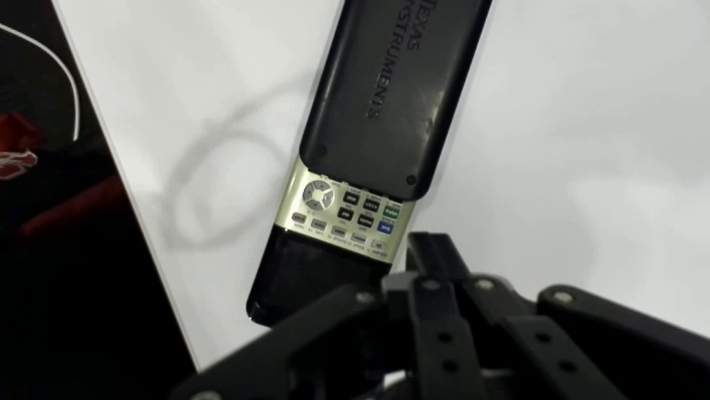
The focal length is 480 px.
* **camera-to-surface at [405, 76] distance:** 0.279 m
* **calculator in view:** YES
